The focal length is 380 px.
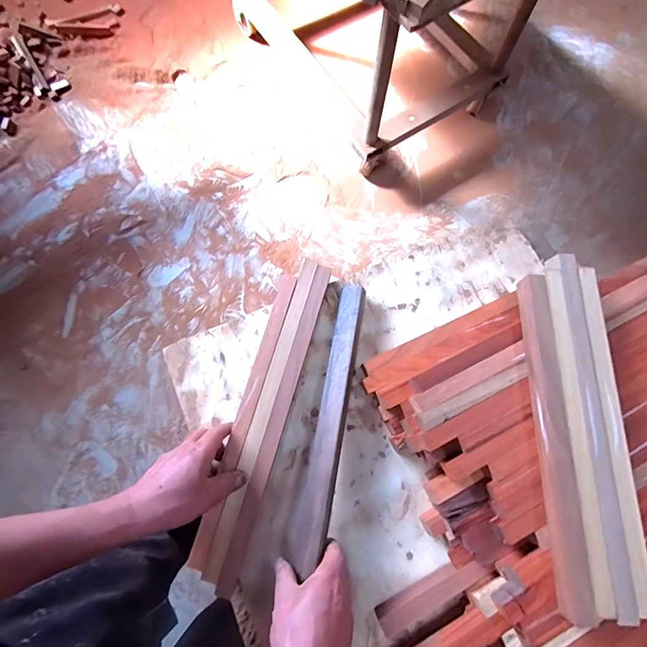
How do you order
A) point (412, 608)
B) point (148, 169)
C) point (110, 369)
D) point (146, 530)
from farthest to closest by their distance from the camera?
point (148, 169) → point (110, 369) → point (412, 608) → point (146, 530)

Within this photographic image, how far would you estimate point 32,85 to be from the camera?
1.484 meters

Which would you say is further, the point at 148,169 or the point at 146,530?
the point at 148,169

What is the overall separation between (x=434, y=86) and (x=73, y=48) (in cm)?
147.7

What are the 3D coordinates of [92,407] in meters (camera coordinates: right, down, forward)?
(-0.725, 0.264, 1.206)

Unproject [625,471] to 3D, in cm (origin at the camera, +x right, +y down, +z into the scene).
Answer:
(31.4, 15.4, 39.9)

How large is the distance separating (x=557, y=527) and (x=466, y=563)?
11.3 centimetres

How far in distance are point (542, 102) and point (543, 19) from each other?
46.4cm

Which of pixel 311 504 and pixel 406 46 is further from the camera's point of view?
pixel 406 46

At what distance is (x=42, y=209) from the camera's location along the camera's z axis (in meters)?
1.405

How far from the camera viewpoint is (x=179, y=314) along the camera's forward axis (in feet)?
4.293

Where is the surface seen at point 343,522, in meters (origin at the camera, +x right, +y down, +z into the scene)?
(0.025, 0.251, 0.484)

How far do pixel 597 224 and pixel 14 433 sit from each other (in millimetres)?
2125

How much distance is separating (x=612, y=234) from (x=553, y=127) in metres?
0.483

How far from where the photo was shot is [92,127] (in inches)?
59.10

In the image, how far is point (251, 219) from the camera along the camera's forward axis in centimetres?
141.4

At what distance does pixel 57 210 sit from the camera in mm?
1402

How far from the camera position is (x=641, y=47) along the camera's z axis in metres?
1.629

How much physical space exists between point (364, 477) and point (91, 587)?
384 mm

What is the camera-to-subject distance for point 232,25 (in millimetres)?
1617

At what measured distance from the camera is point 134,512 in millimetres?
368

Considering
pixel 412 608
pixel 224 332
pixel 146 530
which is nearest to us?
pixel 146 530

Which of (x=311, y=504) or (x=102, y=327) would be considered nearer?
(x=311, y=504)
